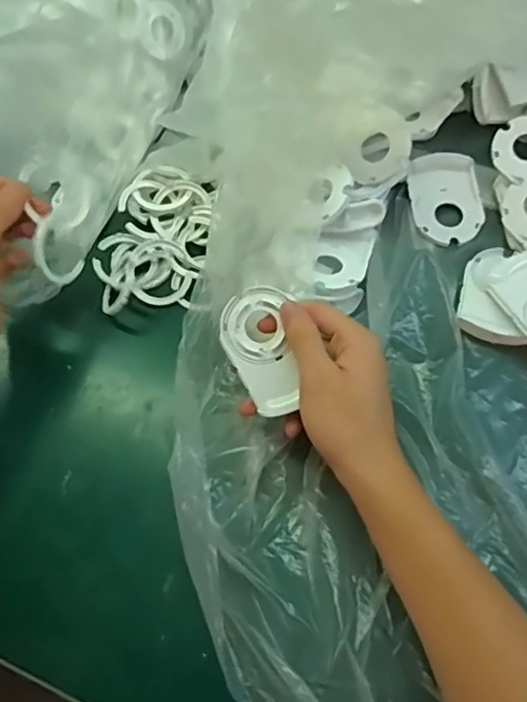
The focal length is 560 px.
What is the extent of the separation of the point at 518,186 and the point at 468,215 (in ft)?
0.138

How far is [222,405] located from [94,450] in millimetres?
98

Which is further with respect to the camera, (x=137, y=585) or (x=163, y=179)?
(x=163, y=179)

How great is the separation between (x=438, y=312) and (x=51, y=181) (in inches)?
12.59

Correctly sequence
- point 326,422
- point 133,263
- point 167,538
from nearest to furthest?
point 326,422 < point 167,538 < point 133,263

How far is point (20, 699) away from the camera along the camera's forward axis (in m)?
0.940

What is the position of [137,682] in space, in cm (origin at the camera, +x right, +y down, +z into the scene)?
(-7.6, 19.9, 33.9)

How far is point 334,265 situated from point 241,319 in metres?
0.101

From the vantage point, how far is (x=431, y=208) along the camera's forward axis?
467mm

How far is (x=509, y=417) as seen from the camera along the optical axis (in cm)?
39.5

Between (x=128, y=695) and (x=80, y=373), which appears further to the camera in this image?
(x=80, y=373)

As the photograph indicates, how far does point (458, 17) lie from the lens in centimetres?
40.5

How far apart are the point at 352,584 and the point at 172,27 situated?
473 millimetres

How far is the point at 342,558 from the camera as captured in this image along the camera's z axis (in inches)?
13.42

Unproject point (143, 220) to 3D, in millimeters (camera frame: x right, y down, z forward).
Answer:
(-102, -111, 478)

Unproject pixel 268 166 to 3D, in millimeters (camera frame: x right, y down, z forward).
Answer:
(4, -137, 418)

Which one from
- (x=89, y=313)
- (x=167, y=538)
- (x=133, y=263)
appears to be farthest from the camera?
(x=89, y=313)

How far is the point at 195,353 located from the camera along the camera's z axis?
397mm

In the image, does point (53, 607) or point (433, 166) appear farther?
point (433, 166)

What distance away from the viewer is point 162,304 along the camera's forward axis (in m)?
0.446

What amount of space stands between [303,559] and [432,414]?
0.134 m

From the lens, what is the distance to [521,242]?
1.454 feet

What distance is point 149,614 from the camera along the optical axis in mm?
353
